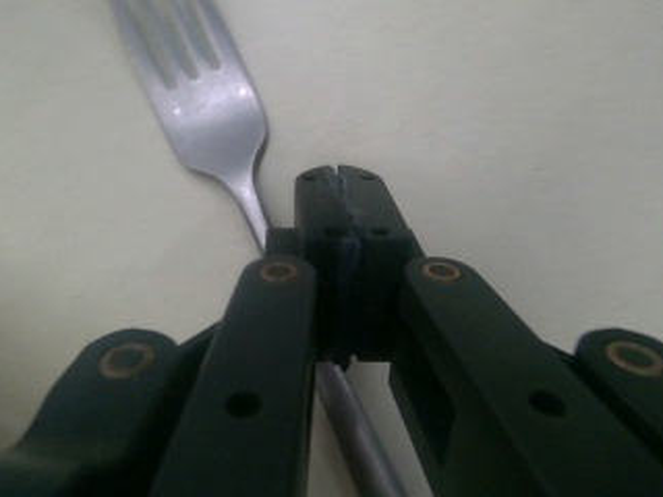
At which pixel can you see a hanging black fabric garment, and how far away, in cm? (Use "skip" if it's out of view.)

skip

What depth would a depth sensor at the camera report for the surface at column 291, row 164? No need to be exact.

11 centimetres, roughly.

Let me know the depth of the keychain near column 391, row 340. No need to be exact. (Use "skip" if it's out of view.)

skip

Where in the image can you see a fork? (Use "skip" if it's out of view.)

column 210, row 114

